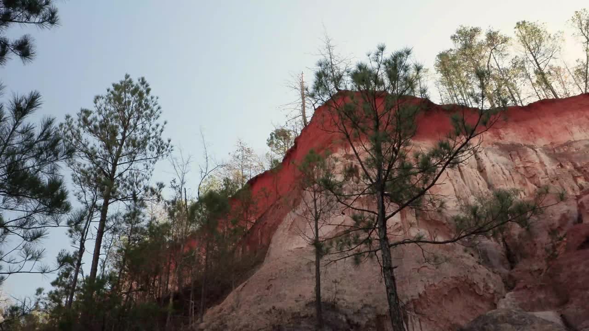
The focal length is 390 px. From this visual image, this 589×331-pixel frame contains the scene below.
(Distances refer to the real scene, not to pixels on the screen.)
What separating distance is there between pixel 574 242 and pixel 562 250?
396 millimetres

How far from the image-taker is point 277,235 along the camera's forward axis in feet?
52.0

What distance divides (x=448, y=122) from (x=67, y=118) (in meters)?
15.8

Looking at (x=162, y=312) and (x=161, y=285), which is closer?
(x=162, y=312)

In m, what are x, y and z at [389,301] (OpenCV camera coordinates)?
(1.75, 2.50, 7.17)

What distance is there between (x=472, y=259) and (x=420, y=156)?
556cm

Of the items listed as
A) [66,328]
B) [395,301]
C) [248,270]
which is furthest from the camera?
[248,270]

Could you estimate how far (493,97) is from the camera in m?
7.60

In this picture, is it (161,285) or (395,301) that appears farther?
(161,285)

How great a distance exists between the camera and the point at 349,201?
575 inches

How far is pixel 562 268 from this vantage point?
10094 millimetres

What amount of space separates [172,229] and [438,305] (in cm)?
936

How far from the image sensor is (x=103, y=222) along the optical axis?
41.7ft

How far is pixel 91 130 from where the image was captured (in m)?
14.4

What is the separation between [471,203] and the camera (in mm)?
14688

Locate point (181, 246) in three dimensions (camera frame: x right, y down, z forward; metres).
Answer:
(-4.09, 2.91, 14.12)

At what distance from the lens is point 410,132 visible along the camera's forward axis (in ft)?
27.2

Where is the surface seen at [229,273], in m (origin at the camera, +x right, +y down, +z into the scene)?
(-2.49, 4.15, 14.98)

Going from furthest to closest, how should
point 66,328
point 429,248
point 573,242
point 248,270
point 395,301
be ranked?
point 248,270, point 429,248, point 573,242, point 66,328, point 395,301

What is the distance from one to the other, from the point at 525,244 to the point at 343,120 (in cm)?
789

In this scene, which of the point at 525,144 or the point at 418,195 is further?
the point at 525,144

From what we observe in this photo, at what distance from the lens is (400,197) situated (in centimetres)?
857

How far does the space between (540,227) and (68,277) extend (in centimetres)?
1493
